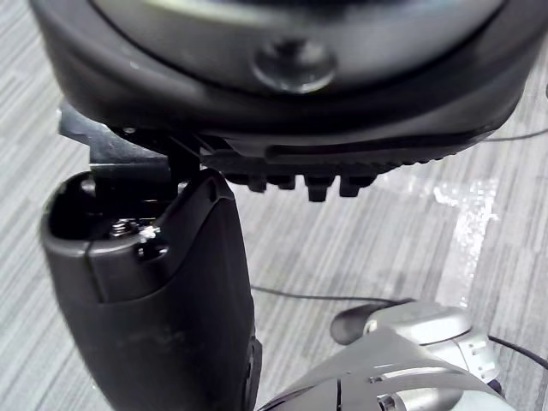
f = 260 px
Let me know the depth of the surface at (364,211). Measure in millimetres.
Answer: It's 588 millimetres away.
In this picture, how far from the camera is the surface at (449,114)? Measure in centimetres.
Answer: Estimated at 4.6 centimetres.
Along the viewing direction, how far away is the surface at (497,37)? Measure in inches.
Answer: About 1.5 inches from the camera.
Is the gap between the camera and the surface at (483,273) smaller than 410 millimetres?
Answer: nope
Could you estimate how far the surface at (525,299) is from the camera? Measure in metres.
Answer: About 0.507 metres from the camera.
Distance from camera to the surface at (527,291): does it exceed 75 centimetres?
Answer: nope
